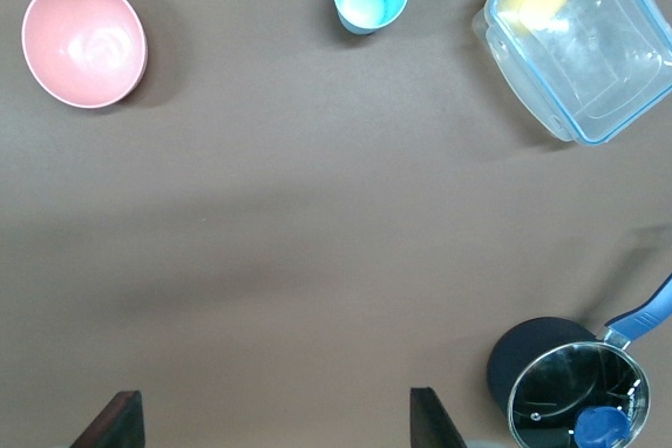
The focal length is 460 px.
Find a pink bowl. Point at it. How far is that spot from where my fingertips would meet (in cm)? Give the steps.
Where the fingertips would meet: at (279, 394), depth ≈ 16.4 cm
Pink bowl: at (83, 34), depth ≈ 52.4 cm
Ahead = object depth - fingertip depth = 52.4 - 16.4 = 36.0 cm
Right of the fingertips ≈ -25.1 cm
Down from the fingertips ≈ -28.7 cm
Total distance = √(ahead² + right² + down²) = √(36.0² + (-25.1)² + (-28.7)²) = 52.4 cm
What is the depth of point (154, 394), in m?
0.646
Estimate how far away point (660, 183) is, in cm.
56.8
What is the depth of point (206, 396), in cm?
64.5
